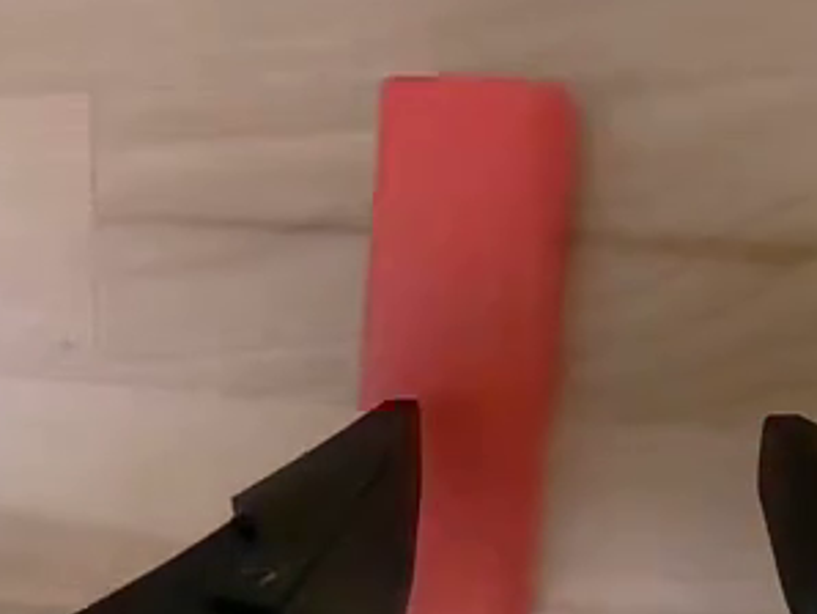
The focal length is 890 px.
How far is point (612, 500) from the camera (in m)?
0.126
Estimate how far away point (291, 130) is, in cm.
13.5
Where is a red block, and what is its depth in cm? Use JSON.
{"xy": [475, 185], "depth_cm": 11.4}
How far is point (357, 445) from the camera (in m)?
0.091
